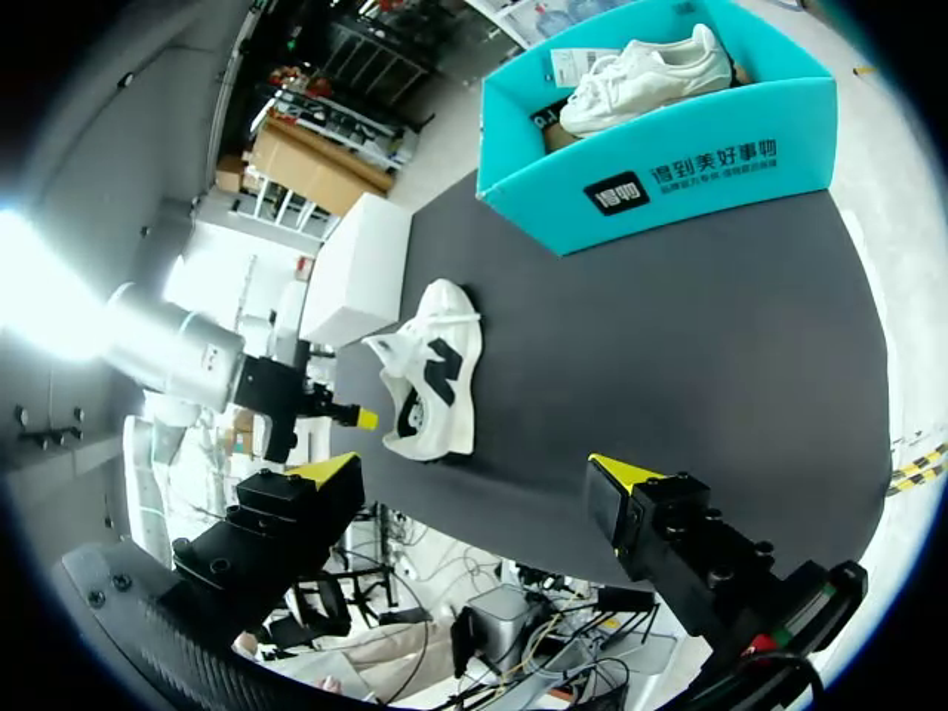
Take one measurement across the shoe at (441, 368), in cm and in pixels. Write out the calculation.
Real span: about 14.4 cm
Opposite edges: (381, 378), (476, 363)
Span in pixels = sqrt((476 - 381)^2 + (378 - 363)^2) = 96 px
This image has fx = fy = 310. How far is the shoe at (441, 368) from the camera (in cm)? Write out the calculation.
Depth = focal length * real span / span in pixels = 310 * 14.4 / 96 = 46.5 cm
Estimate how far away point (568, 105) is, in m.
0.350
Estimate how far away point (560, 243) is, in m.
0.370
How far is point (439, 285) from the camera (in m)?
0.501
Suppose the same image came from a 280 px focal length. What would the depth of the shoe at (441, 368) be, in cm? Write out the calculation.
Depth = focal length * real span / span in pixels = 280 * 14.4 / 96 = 42.0 cm
